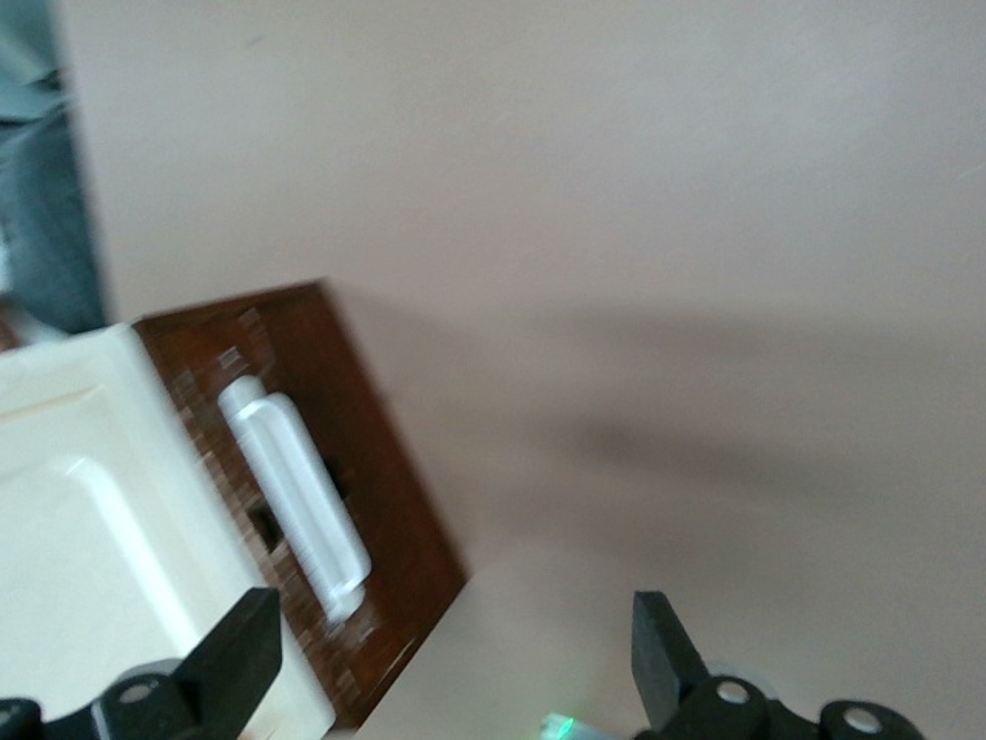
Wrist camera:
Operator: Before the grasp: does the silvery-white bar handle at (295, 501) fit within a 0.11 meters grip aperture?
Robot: Yep.
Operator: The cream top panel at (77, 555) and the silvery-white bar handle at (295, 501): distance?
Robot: It comes to 5.8 inches.
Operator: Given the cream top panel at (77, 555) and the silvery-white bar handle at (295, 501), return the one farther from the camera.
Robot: The silvery-white bar handle is farther.
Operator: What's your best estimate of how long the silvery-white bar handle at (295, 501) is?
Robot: Somewhere around 8.2 inches.
